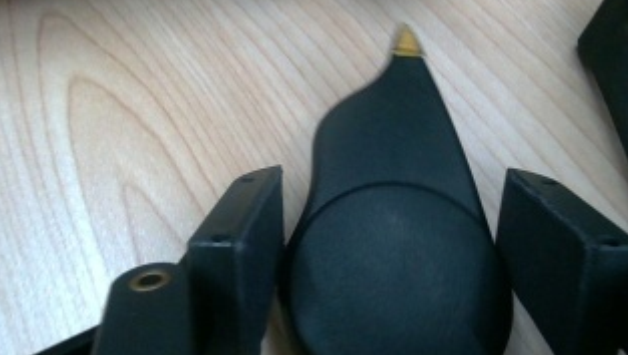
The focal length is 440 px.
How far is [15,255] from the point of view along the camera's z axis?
0.108 m

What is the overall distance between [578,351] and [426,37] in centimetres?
10.3

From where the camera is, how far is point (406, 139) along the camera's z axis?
9.2cm

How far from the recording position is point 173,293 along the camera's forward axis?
0.064 metres

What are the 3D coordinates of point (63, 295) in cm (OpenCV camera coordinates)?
(-5.8, 2.7, 10.4)

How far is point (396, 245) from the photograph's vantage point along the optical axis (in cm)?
8.3

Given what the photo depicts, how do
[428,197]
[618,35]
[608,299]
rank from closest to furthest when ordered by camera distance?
[608,299] < [428,197] < [618,35]

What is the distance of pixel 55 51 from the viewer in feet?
0.443

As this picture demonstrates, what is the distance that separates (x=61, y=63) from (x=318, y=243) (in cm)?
10.0

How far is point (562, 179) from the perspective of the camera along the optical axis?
0.383ft

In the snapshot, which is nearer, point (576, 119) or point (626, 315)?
point (626, 315)

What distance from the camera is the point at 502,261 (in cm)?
8.7

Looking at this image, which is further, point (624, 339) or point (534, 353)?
point (534, 353)

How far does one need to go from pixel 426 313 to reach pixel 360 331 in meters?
0.013

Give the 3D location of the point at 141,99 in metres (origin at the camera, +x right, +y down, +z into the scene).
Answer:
(-0.049, -0.022, 0.128)

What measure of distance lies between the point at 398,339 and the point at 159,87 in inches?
3.80

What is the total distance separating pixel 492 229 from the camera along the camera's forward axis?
0.094 meters

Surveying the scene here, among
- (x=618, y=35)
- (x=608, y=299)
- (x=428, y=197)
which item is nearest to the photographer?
(x=608, y=299)

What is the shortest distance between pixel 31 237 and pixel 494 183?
0.119 meters

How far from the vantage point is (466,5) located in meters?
0.145

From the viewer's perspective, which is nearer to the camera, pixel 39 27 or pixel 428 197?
pixel 428 197

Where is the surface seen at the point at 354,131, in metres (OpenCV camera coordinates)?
(0.009, -0.010, 0.094)
